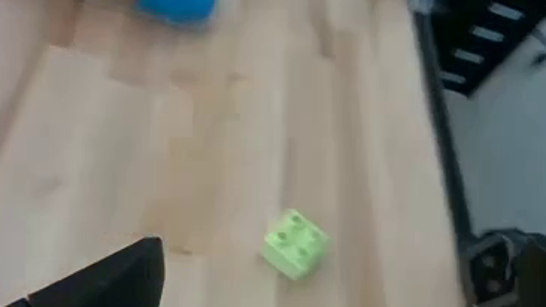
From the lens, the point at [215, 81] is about 38 centimetres away.
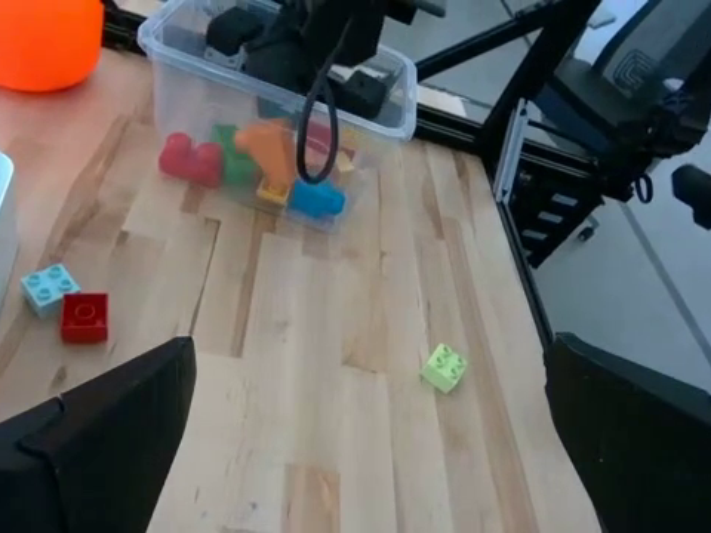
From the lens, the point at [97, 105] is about 54 centimetres away.
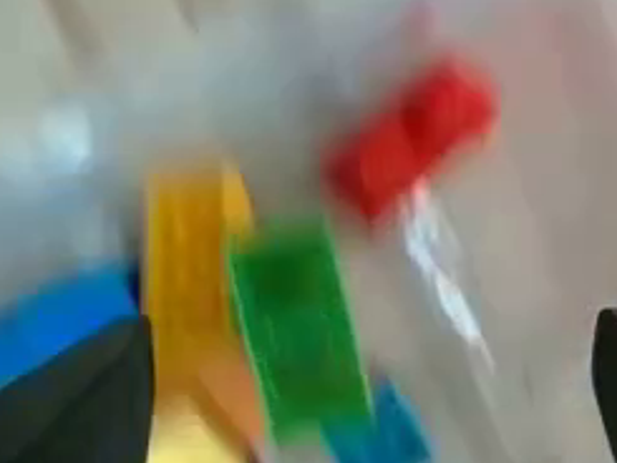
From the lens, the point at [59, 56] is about 29 centimetres away.
